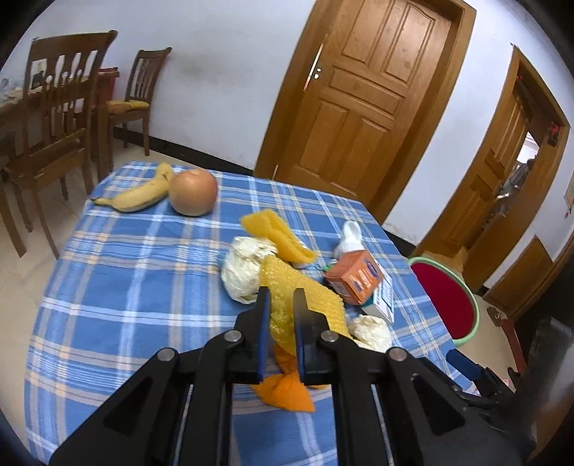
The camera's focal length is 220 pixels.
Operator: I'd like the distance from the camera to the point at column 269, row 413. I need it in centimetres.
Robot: 14.1
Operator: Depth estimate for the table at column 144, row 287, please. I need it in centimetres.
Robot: 19.0
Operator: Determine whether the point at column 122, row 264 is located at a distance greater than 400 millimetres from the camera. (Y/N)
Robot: N.
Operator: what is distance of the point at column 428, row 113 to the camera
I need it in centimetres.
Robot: 97.5
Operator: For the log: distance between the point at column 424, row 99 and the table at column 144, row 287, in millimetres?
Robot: 1732
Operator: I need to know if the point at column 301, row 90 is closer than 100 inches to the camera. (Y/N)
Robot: Y.
